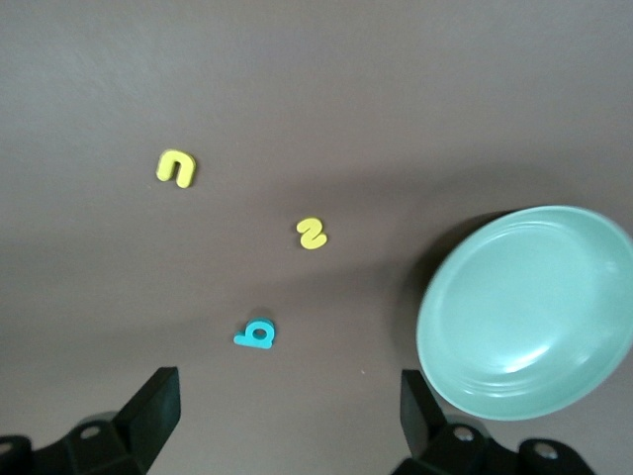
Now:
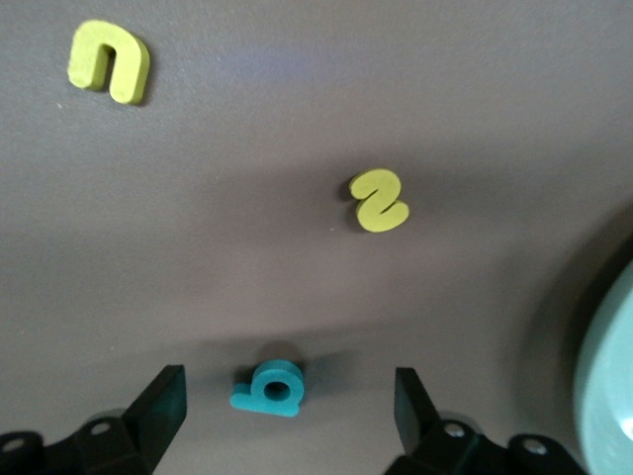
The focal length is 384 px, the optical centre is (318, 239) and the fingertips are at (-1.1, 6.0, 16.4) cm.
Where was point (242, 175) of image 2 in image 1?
[241, 220]
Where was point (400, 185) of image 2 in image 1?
[321, 226]
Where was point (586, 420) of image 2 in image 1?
[419, 339]
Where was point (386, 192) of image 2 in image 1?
[314, 229]
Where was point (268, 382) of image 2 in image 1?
[254, 329]
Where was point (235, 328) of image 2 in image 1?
[236, 299]
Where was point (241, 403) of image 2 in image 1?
[240, 340]
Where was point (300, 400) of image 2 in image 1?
[272, 339]
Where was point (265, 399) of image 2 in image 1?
[253, 338]
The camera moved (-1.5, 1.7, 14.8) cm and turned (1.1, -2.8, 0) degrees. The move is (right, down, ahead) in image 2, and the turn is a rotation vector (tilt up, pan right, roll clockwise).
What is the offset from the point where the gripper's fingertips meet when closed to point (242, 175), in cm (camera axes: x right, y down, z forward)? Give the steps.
Match in image 1: (241, 220)
Lens distortion: small
With the camera's turn undone = (241, 220) rotated by (-1.1, 2.8, 0) degrees = (260, 228)
Parallax in y = 228 - 175 = 53 px
Pixels from centre = 228 - 239 = -11 px
Depth = (focal length * move down - pixels from centre * move ahead) / parallax = (384 * 1.7 - (-11) * 14.8) / 53 = (652.8 - (-162.8)) / 53 = 815.6 / 53 = 15.4 cm
Right of the camera = (x - centre x) * depth / focal length = (242 - 318) * 15.4 / 384 = -3.0 cm
Down from the camera = (y - centre y) * depth / focal length = (175 - 239) * 15.4 / 384 = -2.6 cm
Offset = (right, down, depth) - fingertips = (-3.0, -2.6, 15.4) - (-1.1, 6.0, 16.4) = (-1.9, -8.6, -1.0) cm
Between the fingers? no
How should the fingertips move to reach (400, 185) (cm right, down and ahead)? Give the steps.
Match in image 1: (321, 226)
Lens distortion: small
With the camera's turn undone = (321, 226) rotated by (-1.1, 2.8, 0) degrees = (340, 233)
Parallax in x = 340 - 400 = -60 px
Pixels from centre = 340 - 318 = 22 px
Depth = (focal length * move right - pixels from centre * move ahead) / parallax = (384 * (-1.5) - 22 * 14.8) / (-60) = (-576 - 325.6) / (-60) = -901.6 / (-60) = 15.0 cm
Right of the camera = (x - centre x) * depth / focal length = (400 - 318) * 15.0 / 384 = 3.2 cm
Down from the camera = (y - centre y) * depth / focal length = (185 - 239) * 15.0 / 384 = -2.1 cm
Offset = (right, down, depth) - fingertips = (3.2, -2.1, 15.0) - (-1.1, 6.0, 16.4) = (4.3, -8.1, -1.4) cm
Between the fingers? no
